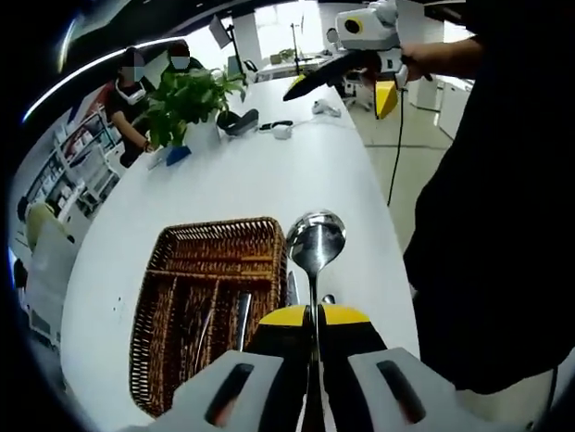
Find the distance between the large shiny metal spoon located at (314,242) and the camera. (in cm) Say it as you would aloud.

Fourteen centimetres

Find the distance between the spot at (406,341) and the camera. (in cm) Say it as you would aloud.

Eighteen centimetres

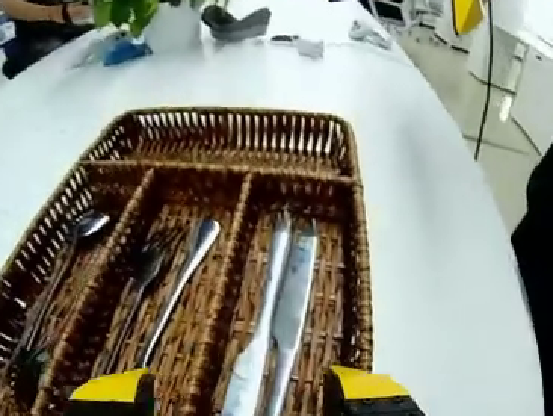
Find the distance between the wicker tray located at (166,138) and the camera. (in cm) Say it as you would aloud.

Thirty-four centimetres

Find the distance between the spot at (280,386) and the camera. (in cm) Say it as you would aloud.

Seventeen centimetres

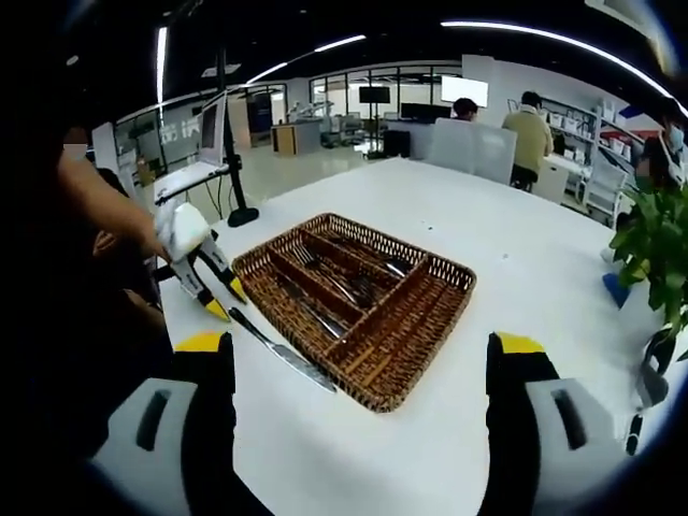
Find the distance between the spot at (462,101) and the camera. (in cm) Say it as you would aloud.

One hundred seventy-six centimetres

Find the distance between the brown wicker cutlery basket located at (417,346) and the camera. (in cm) Say it as you would aloud.

Twenty-seven centimetres

